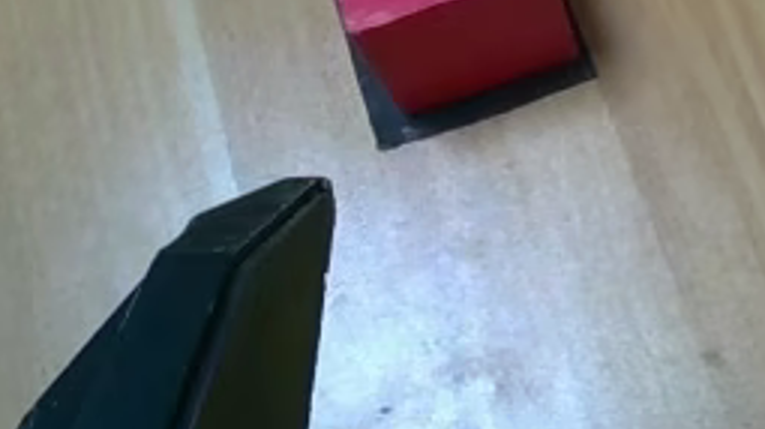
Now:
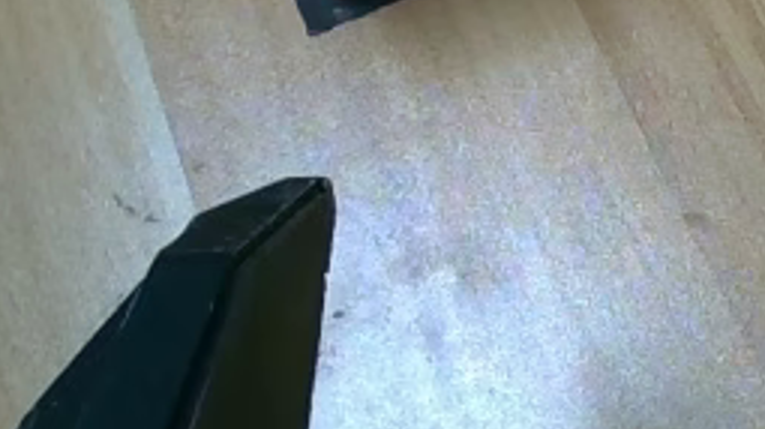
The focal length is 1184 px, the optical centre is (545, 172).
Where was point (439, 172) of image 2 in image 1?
[486, 289]
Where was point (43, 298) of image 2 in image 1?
hidden
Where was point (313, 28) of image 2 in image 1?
[382, 143]
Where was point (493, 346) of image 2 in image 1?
out of view
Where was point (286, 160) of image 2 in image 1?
[348, 263]
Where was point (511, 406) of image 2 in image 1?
out of view
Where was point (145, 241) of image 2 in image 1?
hidden
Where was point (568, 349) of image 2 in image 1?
out of view
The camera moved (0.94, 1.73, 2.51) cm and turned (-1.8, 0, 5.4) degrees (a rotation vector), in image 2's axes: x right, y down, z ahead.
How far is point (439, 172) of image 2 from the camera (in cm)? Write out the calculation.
In image 1: (486, 289)
Lens distortion: small
Without the rotation = (486, 289) rotated by (1.8, 0, -5.4) degrees = (496, 257)
Disparity in y = 257 − 172 = 85 px
Pixels from centre = 257 − 172 = 85 px
Depth = (focal length × move down − pixels from centre × move ahead) ÷ disparity = (1184 × 1.73 − 85 × 2.51) ÷ 85 = (2048.32 − 213.35) ÷ 85 = 1834.97 ÷ 85 = 21.6 cm
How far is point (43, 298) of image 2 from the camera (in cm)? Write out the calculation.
In image 1: hidden, so can't triangulate
Estimated depth ≈ 21.9 cm
